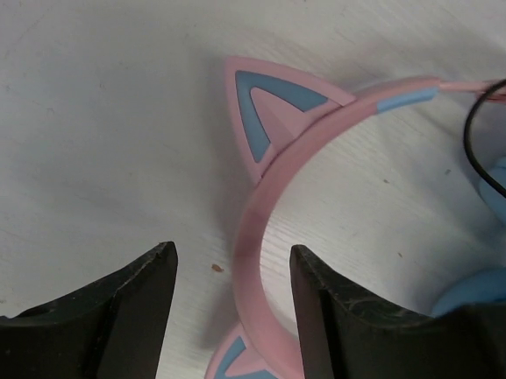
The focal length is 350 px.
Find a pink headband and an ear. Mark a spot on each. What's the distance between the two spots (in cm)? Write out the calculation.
Pink headband: pixel (287, 113), depth ≈ 14.7 cm
Ear: pixel (274, 100), depth ≈ 14.5 cm
Gap in the image plane ≈ 0.7 cm
Depth gap = 14.7 − 14.5 = 0.2 cm
Straight-line distance = √(gap in the image plane² + depth gap²) = √(0.7² + 0.2²) = 0.7 cm
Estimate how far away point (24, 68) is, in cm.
14.8
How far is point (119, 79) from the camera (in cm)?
15.3
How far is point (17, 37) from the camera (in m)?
0.144
